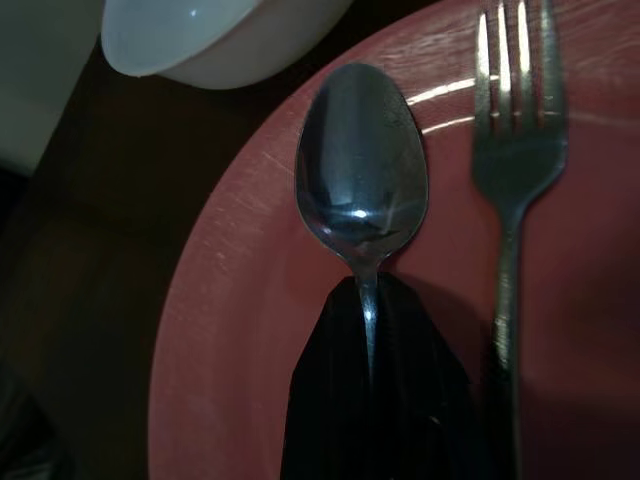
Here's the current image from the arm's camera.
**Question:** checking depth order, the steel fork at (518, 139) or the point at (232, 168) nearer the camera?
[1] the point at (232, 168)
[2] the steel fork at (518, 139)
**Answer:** 2

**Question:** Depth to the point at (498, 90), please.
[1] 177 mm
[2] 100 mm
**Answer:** 2

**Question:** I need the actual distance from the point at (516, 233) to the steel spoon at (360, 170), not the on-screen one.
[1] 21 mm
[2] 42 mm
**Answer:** 2

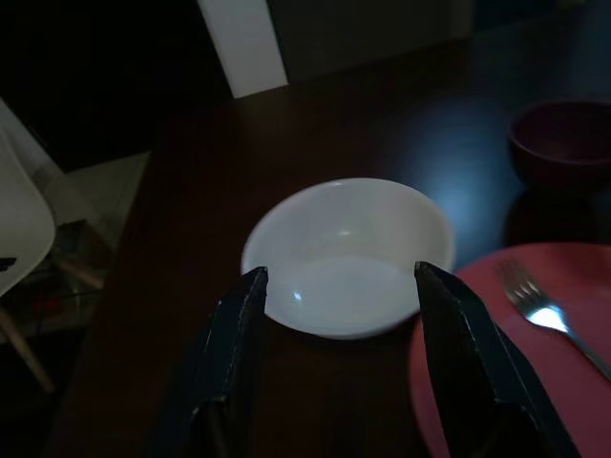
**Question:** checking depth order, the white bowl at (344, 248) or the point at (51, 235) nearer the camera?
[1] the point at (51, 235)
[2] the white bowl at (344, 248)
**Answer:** 2

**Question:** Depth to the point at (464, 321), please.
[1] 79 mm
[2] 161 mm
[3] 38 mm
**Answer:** 1

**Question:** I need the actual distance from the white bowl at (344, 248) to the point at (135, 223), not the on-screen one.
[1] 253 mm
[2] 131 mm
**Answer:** 1

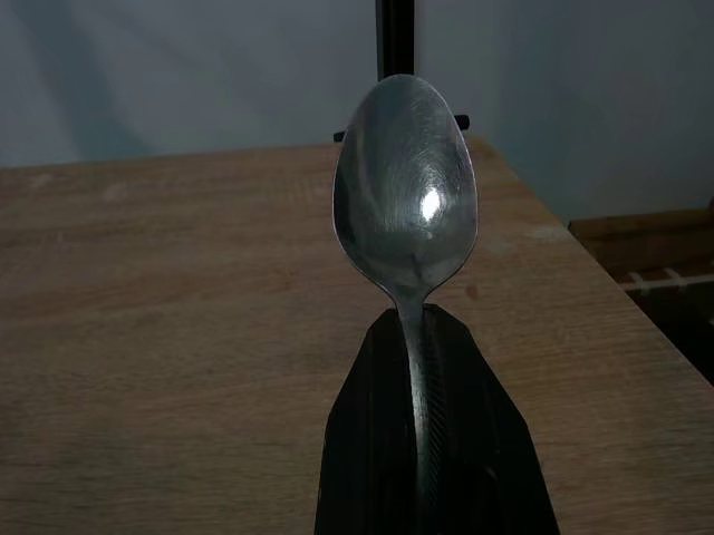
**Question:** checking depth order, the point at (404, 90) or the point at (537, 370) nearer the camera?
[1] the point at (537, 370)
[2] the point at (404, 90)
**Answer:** 2

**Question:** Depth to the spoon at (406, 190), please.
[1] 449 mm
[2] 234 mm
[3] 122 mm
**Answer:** 3

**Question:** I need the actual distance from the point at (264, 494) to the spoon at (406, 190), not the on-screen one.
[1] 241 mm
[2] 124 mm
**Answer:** 2

